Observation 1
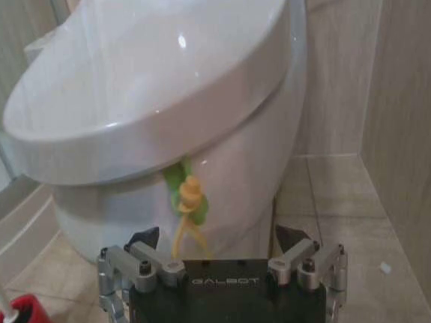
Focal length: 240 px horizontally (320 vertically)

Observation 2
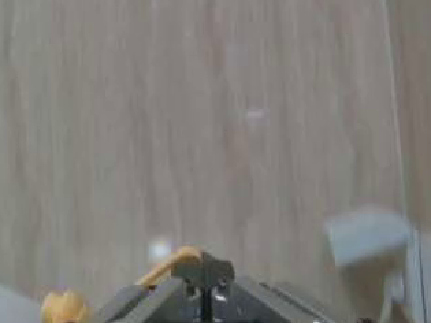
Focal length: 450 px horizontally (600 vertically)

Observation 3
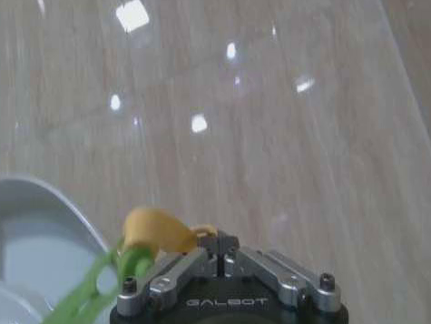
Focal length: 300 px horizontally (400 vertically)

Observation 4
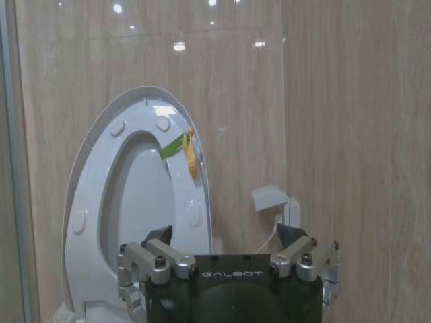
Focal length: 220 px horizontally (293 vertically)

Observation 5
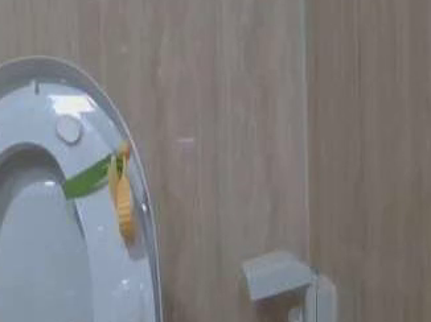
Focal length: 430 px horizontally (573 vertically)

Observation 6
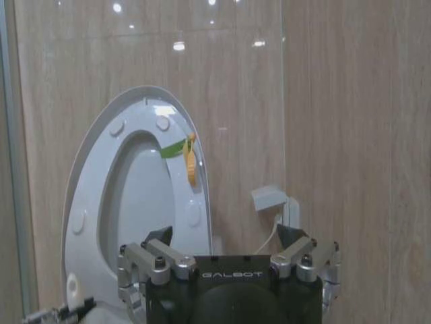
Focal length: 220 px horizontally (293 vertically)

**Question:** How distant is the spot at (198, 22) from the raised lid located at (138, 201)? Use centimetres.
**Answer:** 59.9 cm

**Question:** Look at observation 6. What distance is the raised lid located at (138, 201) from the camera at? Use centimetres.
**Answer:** 62.0 cm

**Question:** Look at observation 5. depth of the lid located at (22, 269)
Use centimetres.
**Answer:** 59.2 cm

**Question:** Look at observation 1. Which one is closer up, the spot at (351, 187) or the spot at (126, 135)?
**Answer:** The spot at (126, 135)

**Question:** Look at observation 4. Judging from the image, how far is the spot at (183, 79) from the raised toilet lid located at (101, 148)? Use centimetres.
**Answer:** 41.1 cm

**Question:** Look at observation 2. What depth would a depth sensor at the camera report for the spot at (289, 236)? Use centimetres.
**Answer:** 78.0 cm

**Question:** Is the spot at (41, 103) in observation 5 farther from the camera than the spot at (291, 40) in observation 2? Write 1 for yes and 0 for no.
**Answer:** 0

